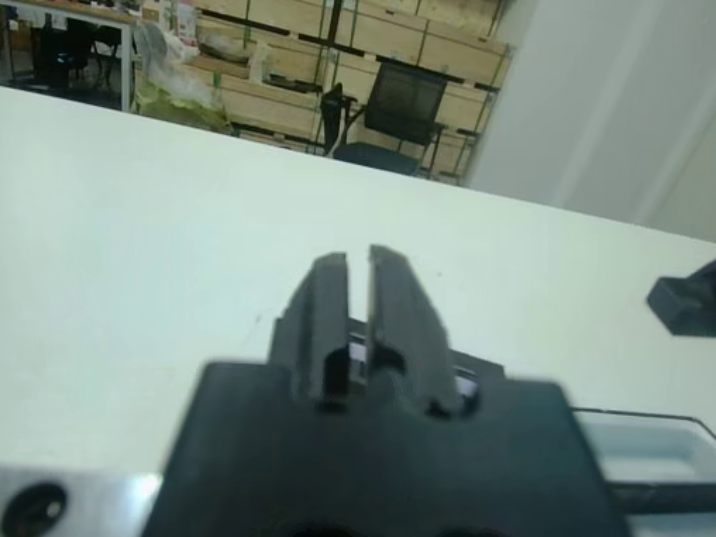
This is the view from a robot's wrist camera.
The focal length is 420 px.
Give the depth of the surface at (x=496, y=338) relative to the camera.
approximately 0.315 metres
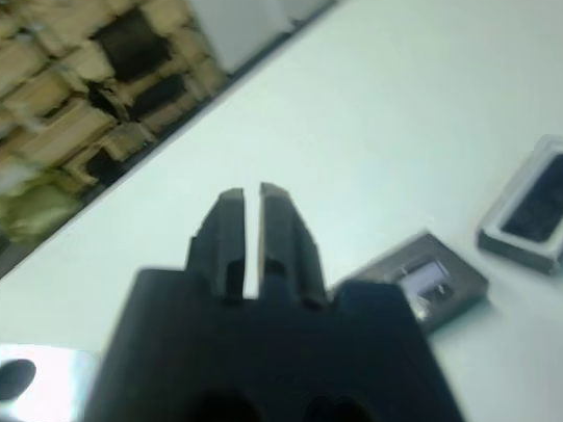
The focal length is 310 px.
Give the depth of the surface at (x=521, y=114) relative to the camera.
approximately 0.316 metres
